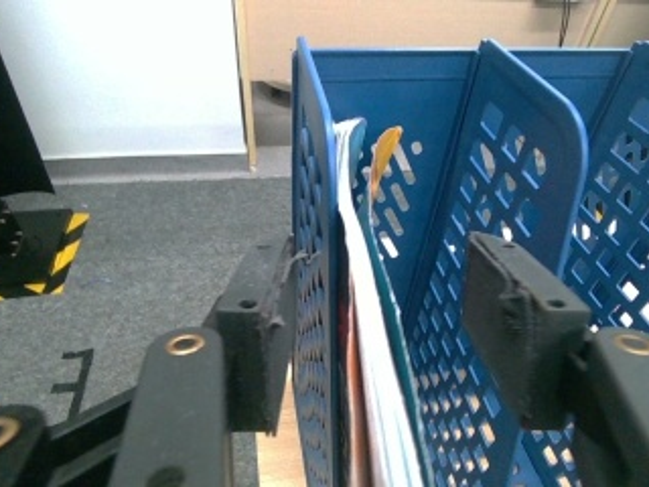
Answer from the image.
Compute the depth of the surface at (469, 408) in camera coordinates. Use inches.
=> 9.3
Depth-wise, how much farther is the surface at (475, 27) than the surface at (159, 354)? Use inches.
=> 54.8
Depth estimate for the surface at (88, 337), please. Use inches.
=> 44.6
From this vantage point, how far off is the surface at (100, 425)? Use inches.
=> 2.6
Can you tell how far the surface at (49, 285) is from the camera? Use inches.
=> 49.1
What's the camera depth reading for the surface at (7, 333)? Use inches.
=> 44.7
